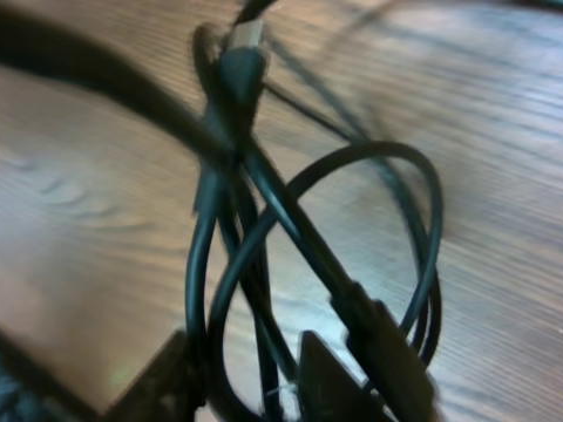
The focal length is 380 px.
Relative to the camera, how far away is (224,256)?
0.24 m

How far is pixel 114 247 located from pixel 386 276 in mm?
200

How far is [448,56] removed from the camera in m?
0.17

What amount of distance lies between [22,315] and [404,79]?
39.7 centimetres

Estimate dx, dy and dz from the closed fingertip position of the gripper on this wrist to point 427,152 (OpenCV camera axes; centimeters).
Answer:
(7.6, -6.2, 8.9)

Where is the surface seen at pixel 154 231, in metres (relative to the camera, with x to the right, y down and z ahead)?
(-0.090, 0.014, 0.263)

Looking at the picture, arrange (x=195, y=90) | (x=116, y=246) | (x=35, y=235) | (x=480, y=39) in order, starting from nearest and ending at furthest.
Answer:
1. (x=480, y=39)
2. (x=195, y=90)
3. (x=116, y=246)
4. (x=35, y=235)

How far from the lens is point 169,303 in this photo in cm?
27.3

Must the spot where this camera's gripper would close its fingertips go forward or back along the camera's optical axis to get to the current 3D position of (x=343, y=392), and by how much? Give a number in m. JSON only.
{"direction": "back", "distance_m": 0.030}

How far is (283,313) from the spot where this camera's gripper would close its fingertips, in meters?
0.14

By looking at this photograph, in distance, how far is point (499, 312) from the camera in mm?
188

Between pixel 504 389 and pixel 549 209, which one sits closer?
pixel 549 209

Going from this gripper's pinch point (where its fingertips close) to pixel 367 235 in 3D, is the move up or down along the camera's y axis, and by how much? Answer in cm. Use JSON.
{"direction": "up", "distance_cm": 2.2}

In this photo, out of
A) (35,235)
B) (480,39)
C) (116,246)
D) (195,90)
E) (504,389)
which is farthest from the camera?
(35,235)

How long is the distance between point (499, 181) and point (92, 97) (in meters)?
0.25

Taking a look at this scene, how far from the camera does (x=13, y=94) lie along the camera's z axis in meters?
0.29

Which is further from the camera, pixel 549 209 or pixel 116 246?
pixel 116 246

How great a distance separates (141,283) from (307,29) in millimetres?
208

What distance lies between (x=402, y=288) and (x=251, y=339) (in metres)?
0.10

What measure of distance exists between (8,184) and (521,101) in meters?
0.38

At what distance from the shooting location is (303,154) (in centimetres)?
20.8

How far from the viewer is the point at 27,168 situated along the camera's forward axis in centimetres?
30.5

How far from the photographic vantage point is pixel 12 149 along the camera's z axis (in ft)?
1.01

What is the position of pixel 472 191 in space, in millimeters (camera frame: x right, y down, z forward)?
(87, -9, 181)

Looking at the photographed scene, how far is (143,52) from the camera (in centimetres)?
23.4

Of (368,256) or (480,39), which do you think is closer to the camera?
(480,39)

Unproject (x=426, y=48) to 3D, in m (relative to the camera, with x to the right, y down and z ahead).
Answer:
(0.065, -0.073, 0.175)
